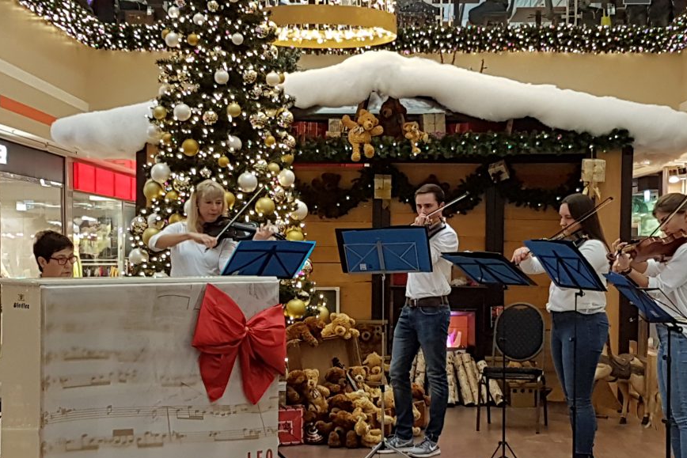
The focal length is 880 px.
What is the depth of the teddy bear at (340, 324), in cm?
686.3
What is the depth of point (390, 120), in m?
8.328
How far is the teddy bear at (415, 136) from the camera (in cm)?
805.5
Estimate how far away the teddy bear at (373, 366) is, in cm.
700.4
